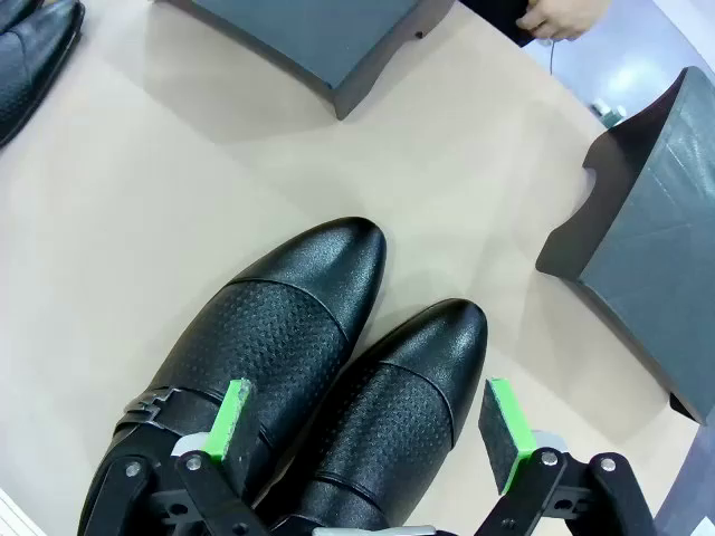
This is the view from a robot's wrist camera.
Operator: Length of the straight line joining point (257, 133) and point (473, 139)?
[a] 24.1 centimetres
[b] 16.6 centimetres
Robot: [b] 16.6 centimetres
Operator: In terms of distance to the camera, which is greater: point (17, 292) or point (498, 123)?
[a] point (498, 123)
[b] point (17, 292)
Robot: [a] point (498, 123)
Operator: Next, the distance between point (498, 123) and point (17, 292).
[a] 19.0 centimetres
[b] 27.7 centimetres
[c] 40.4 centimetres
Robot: [c] 40.4 centimetres
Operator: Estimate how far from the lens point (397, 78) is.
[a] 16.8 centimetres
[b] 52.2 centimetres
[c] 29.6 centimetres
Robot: [c] 29.6 centimetres
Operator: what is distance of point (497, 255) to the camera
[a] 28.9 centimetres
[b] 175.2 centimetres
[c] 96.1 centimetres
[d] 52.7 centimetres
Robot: [a] 28.9 centimetres
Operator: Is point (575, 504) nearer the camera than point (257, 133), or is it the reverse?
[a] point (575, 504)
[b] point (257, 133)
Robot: [a] point (575, 504)
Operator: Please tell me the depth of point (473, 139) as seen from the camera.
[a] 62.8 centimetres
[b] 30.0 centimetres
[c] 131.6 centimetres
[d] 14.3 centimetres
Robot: [b] 30.0 centimetres
